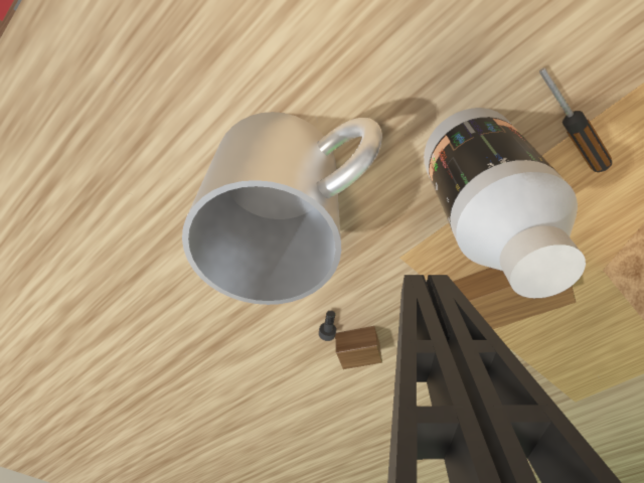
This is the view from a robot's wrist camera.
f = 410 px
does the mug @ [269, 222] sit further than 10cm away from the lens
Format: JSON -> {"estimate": true}
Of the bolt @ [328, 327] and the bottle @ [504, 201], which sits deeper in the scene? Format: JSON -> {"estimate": "bolt"}
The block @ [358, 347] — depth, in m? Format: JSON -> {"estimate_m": 0.352}
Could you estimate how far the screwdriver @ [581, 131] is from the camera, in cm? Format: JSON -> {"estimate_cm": 24.3}
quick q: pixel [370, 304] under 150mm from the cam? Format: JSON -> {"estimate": false}
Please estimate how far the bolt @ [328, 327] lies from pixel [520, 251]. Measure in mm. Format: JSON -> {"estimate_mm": 208}
